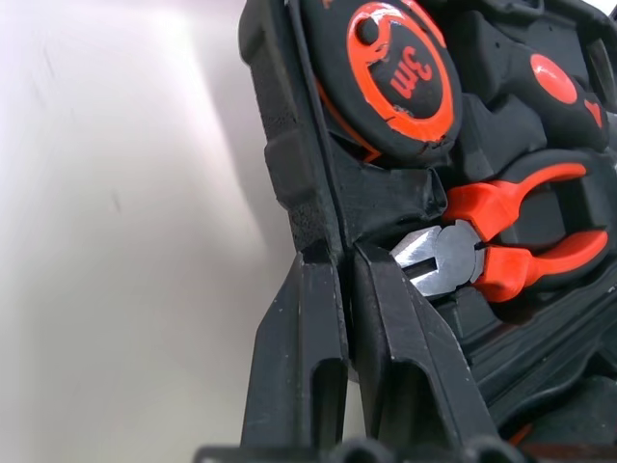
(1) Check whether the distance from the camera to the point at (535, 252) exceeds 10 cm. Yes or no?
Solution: yes
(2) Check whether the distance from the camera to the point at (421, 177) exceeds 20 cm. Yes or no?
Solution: no
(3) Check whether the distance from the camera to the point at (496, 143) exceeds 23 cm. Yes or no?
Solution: no
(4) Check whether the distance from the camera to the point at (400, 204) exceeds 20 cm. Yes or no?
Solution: no
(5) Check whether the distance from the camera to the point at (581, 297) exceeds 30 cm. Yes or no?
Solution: no
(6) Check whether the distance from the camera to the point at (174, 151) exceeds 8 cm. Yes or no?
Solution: yes
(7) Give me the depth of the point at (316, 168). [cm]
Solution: 9.5
